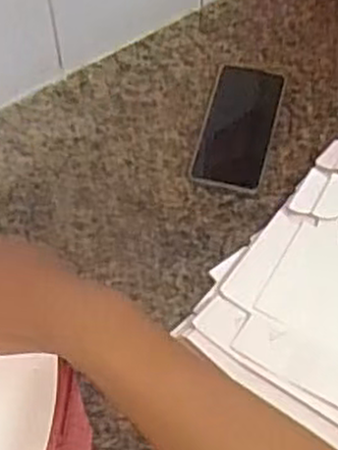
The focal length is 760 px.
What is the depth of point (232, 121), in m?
0.840
